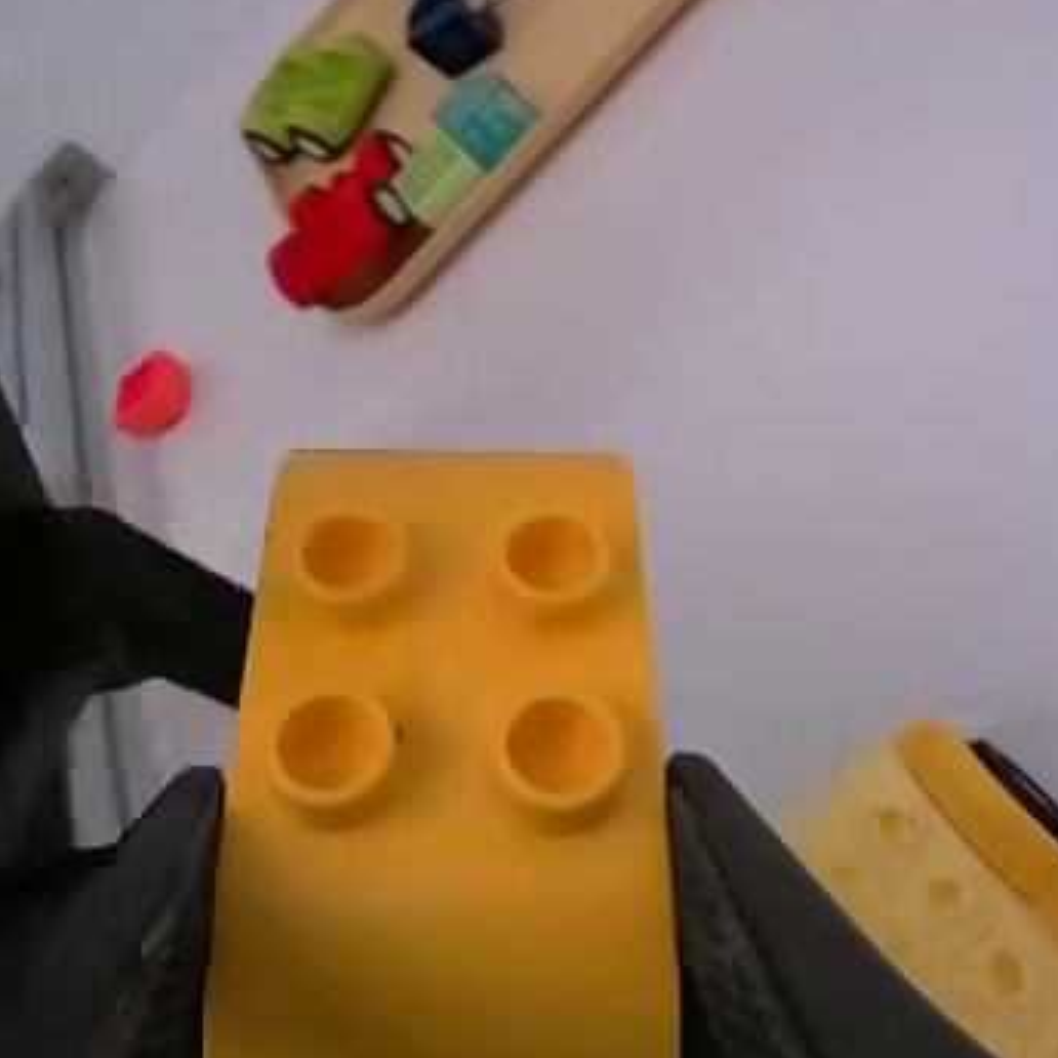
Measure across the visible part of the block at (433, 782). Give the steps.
Actual size ≈ 3.1 cm
Endpoints: (229, 782), (662, 782)
Size in pixels = 662 - 229 = 433 px
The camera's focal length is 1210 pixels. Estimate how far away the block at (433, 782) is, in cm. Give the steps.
Depth = focal length · actual size / size in pixels = 1210 · 3.1 / 433 = 8.7 cm
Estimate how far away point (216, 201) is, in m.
0.697
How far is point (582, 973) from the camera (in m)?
0.079
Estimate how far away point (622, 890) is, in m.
0.080
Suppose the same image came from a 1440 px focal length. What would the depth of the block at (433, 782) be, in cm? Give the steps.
Depth = focal length · actual size / size in pixels = 1440 · 3.1 / 433 = 10.3 cm
